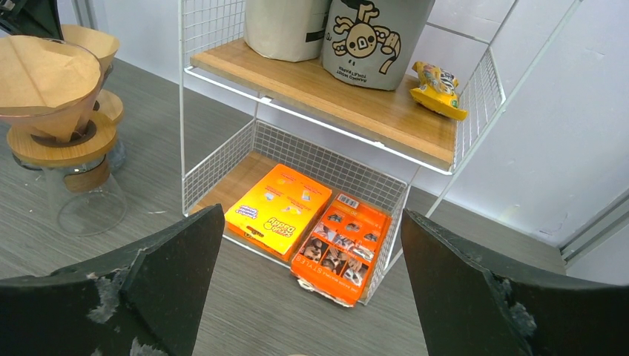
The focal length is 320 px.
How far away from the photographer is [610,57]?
0.467 meters

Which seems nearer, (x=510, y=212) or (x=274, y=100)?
(x=274, y=100)

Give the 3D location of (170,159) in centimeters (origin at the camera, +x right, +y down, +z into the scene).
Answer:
(-26.0, -3.6, 57.2)

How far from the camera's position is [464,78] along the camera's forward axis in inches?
21.75

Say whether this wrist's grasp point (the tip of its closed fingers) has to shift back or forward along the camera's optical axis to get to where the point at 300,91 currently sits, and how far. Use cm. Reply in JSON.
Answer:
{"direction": "forward", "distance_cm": 18.6}

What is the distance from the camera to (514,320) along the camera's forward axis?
65mm

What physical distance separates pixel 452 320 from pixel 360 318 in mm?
372

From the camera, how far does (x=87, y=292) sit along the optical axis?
6.2 cm

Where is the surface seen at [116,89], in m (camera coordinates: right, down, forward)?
(-0.434, -0.195, 0.690)

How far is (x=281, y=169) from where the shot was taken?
53.5 centimetres

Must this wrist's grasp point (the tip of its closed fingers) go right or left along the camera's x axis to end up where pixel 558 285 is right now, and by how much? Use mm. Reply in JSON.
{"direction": "right", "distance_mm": 50}

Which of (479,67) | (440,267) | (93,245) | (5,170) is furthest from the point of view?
(5,170)

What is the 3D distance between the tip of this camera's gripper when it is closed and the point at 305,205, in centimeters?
33.7

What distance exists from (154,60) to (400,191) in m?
0.653

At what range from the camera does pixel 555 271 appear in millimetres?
586

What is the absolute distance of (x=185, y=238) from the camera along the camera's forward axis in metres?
0.109

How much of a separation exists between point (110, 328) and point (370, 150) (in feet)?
2.141

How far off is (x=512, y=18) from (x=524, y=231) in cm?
41.3

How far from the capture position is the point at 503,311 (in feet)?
0.224

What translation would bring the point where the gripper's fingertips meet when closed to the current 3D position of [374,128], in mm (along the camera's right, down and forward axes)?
(59, -66, 161)

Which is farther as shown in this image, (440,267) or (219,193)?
(219,193)

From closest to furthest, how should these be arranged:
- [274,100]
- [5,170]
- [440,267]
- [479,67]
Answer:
[440,267] → [274,100] → [479,67] → [5,170]

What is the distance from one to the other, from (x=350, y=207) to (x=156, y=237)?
0.444m

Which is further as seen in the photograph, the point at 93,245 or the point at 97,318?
the point at 93,245

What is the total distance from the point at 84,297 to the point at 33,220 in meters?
0.500

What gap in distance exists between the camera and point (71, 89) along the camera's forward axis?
29.6cm

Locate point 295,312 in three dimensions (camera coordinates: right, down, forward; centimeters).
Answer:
(-2.7, 17.5, 41.9)
